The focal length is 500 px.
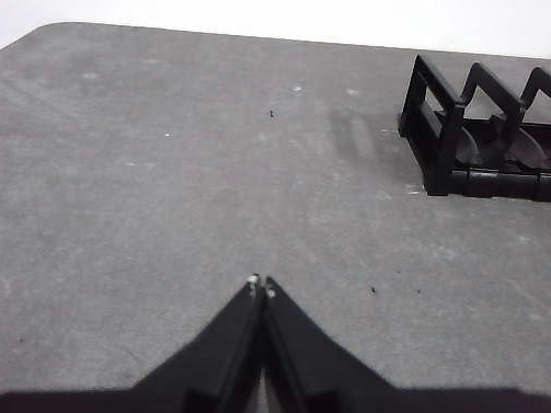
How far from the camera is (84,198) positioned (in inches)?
14.16

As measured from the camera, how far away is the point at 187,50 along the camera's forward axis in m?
0.662

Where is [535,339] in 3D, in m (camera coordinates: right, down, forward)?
(0.145, 0.074, 0.286)

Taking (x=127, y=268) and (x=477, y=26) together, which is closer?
(x=127, y=268)

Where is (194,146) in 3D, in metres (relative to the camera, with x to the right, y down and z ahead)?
(-0.072, -0.054, 0.441)

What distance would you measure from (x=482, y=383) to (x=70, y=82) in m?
0.486

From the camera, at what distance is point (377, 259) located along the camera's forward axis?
33.2cm

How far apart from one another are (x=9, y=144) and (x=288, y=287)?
10.95 inches

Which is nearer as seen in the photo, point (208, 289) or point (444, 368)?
point (444, 368)

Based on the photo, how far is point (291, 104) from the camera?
53.6cm

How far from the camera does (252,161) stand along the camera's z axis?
427 millimetres

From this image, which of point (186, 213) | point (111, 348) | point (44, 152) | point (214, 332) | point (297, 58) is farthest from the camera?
point (297, 58)

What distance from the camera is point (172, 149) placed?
0.432 m

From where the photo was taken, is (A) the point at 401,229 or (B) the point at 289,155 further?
(B) the point at 289,155

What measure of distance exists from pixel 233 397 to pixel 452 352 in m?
0.218

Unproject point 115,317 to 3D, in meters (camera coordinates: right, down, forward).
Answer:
(-0.088, 0.061, 0.273)

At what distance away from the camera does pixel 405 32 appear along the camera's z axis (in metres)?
0.745

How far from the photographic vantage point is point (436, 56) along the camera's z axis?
733 millimetres

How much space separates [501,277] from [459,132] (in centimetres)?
11.6

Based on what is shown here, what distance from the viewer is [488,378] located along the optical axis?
26.2 cm

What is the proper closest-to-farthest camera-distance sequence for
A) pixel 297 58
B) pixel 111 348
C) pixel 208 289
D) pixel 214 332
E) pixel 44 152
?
pixel 214 332 → pixel 111 348 → pixel 208 289 → pixel 44 152 → pixel 297 58

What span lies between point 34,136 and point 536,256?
0.409 meters

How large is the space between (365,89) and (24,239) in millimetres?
415
